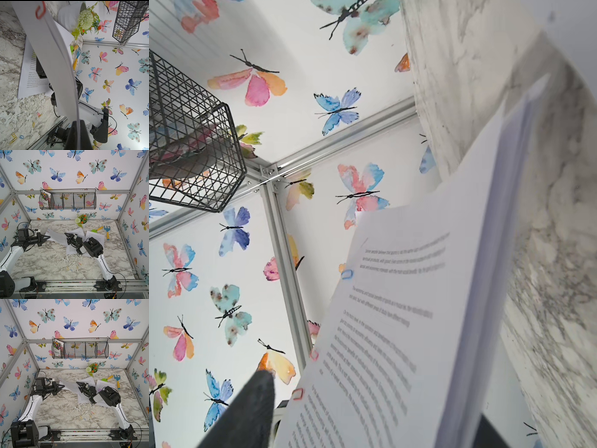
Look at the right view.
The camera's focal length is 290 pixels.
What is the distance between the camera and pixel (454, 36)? About 19 centimetres.
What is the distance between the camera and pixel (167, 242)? About 77 centimetres.
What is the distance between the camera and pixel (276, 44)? About 39 centimetres.
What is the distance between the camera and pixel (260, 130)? About 54 centimetres.
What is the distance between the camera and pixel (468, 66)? About 18 centimetres.
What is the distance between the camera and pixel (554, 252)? About 15 centimetres.
